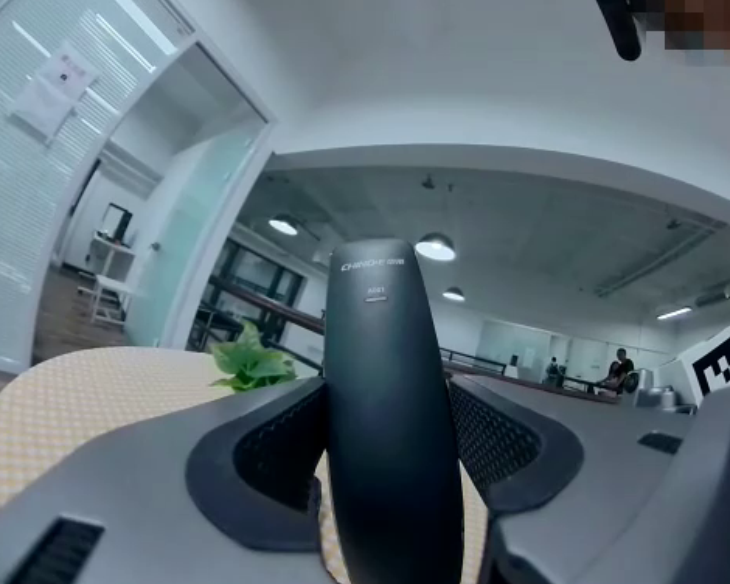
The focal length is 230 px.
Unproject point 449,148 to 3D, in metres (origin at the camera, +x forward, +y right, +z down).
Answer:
(1.135, 0.482, -0.827)

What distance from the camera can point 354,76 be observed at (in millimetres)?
1726

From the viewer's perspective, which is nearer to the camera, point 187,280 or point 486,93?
point 486,93

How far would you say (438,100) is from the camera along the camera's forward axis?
48.31 inches

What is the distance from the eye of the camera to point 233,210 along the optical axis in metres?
1.63

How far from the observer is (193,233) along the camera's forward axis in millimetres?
1525

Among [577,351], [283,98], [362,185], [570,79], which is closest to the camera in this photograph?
[570,79]

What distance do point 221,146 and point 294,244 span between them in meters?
3.70

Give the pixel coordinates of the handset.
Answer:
[384, 389]

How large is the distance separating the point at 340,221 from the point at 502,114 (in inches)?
191.95

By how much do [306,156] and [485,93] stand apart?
55.69 inches

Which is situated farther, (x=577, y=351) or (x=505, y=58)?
(x=577, y=351)

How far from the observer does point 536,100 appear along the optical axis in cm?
91.9

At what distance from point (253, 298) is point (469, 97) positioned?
198.2cm

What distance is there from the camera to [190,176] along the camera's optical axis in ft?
5.84

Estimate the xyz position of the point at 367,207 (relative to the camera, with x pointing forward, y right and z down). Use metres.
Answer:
(4.604, 0.030, -1.742)

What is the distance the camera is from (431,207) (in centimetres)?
386.7

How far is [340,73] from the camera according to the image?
1.84 m
